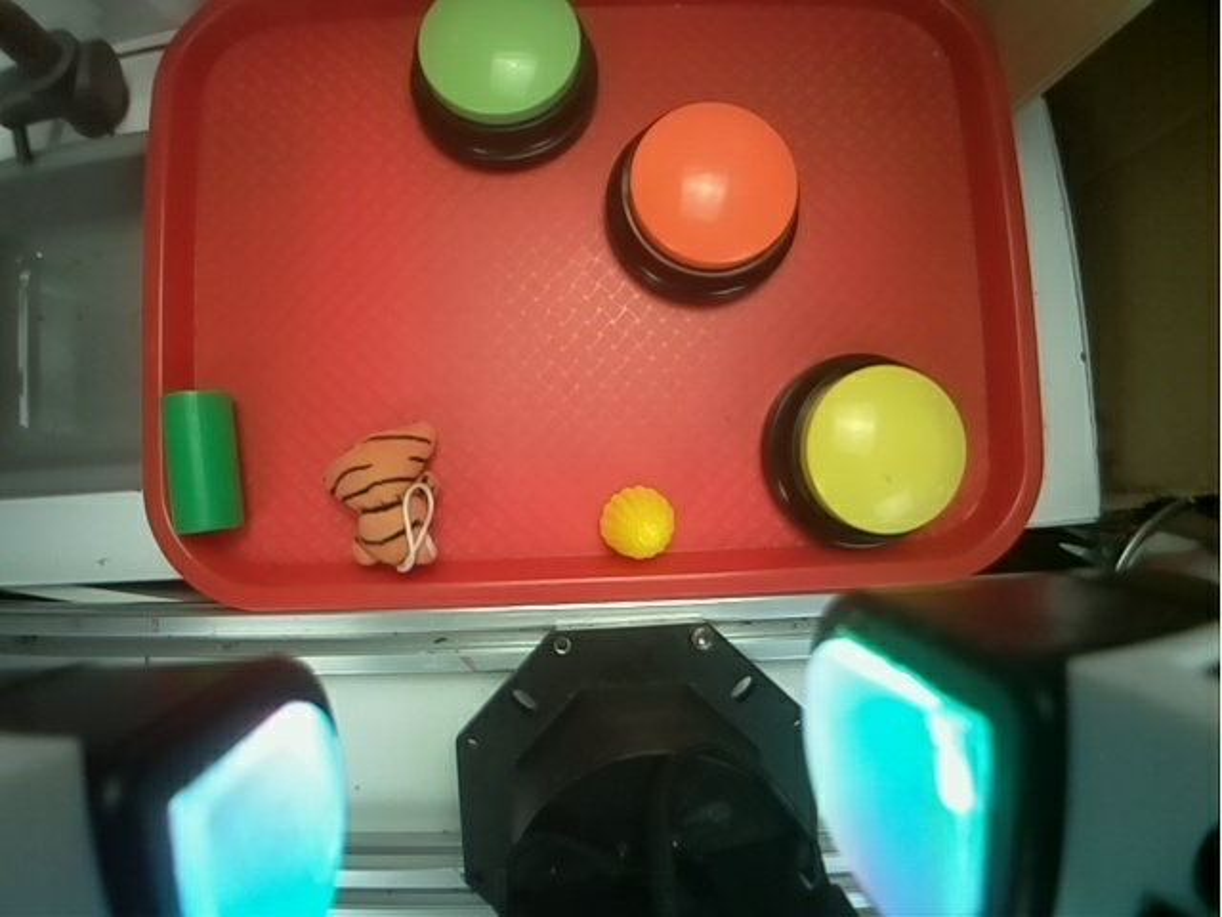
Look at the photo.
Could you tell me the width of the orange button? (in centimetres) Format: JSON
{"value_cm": 7.3}
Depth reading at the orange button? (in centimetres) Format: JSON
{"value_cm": 26.3}
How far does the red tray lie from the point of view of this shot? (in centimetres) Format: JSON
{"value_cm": 29.6}
